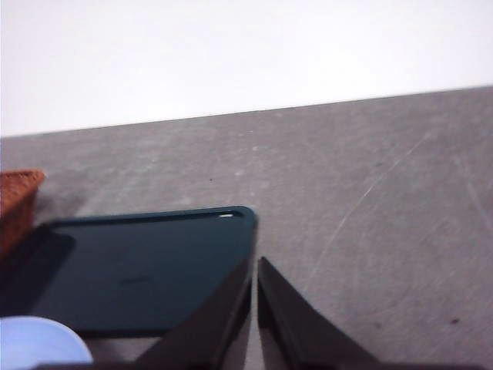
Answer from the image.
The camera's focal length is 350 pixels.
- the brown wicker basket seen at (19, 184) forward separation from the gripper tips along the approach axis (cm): 30
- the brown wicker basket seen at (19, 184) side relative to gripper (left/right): left
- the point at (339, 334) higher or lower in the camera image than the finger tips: lower
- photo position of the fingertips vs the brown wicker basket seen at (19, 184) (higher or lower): lower
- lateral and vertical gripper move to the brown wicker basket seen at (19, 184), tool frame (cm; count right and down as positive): [-29, 8]
